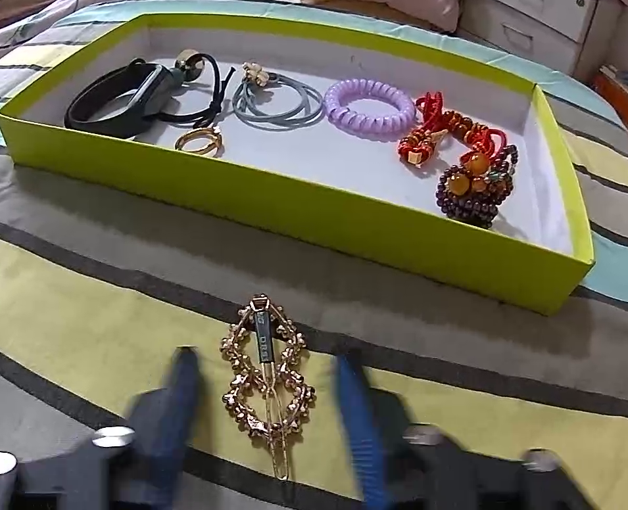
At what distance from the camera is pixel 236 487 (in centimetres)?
10.0

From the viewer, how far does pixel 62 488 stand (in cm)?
5.6

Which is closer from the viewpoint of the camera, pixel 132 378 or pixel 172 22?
pixel 132 378

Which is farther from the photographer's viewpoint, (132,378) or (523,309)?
(523,309)

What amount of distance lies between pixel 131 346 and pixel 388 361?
0.086 m

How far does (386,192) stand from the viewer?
0.578 feet

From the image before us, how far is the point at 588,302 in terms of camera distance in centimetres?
14.9

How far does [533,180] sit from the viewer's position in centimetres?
19.6

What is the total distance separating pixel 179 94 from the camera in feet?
0.715

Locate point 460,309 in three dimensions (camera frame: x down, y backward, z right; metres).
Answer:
(0.020, -0.143, 0.055)

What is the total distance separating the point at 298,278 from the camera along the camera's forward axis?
0.480 ft

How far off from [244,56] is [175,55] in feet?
0.181

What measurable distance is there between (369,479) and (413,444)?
0.47 inches

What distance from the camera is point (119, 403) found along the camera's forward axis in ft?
0.362

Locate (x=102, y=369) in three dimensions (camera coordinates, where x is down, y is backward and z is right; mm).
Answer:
(38, -117, -69)

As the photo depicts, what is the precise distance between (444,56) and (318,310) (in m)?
0.183

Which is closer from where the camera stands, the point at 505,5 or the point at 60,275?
the point at 60,275

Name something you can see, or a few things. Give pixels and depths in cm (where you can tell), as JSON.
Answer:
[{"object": "purple spiral tie", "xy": [368, 106]}, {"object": "black band", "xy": [115, 99]}, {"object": "lime green tray", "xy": [286, 206], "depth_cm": 14.2}, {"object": "gold ornate hair clip", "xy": [267, 382], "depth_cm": 12.1}]
